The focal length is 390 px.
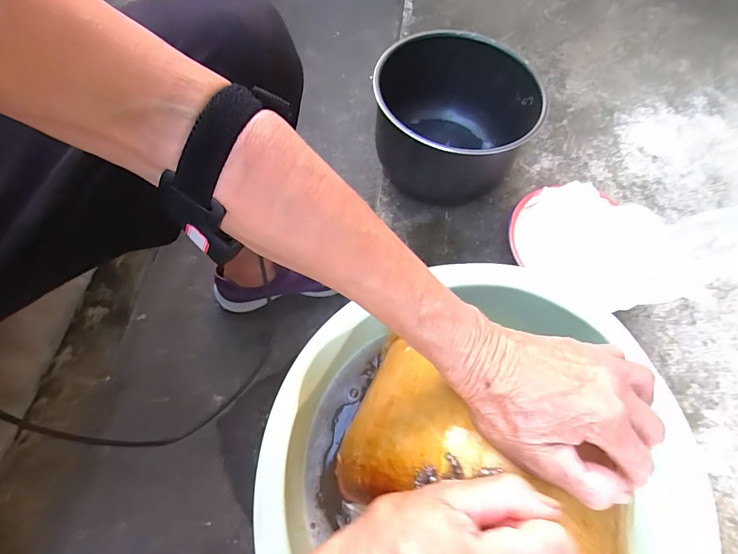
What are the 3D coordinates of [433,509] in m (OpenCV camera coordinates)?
(0.032, 0.115, 0.193)

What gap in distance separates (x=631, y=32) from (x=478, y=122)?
54.5 cm

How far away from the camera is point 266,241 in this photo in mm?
214

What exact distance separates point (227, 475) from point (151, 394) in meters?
0.172

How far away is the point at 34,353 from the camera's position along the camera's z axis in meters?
0.451

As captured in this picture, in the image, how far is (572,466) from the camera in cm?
21.2

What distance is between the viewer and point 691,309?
1.830 feet

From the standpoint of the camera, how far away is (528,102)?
585 millimetres

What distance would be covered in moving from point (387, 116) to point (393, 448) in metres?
0.398

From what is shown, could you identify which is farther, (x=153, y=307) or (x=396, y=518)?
(x=153, y=307)

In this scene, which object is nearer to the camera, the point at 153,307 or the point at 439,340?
the point at 439,340

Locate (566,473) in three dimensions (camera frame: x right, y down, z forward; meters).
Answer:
(0.107, 0.107, 0.212)

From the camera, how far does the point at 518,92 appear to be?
60.4 centimetres

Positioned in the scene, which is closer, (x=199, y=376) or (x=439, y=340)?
(x=439, y=340)

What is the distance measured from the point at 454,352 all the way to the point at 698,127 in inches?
33.23

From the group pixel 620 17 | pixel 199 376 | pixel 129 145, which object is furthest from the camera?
pixel 620 17

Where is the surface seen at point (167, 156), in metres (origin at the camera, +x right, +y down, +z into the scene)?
(-0.100, -0.060, 0.194)

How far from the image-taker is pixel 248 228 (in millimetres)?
212

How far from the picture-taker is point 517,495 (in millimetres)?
197

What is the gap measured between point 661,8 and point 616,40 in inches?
8.80

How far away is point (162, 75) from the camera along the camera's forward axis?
0.175m

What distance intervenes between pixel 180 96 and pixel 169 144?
0.076ft

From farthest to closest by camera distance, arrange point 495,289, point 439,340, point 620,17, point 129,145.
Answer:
point 620,17 > point 495,289 > point 439,340 > point 129,145
